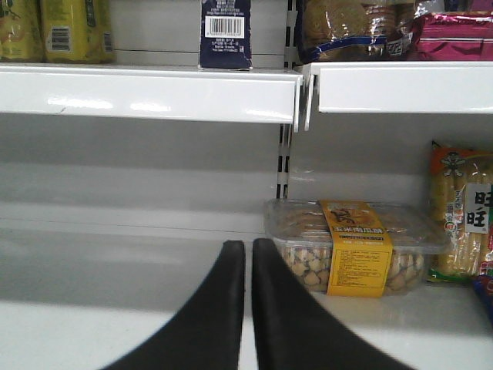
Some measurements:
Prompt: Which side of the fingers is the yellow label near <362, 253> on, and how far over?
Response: 0.148 metres right.

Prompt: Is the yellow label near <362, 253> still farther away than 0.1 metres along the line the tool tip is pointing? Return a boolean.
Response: true

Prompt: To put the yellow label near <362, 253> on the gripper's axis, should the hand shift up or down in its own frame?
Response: Down.

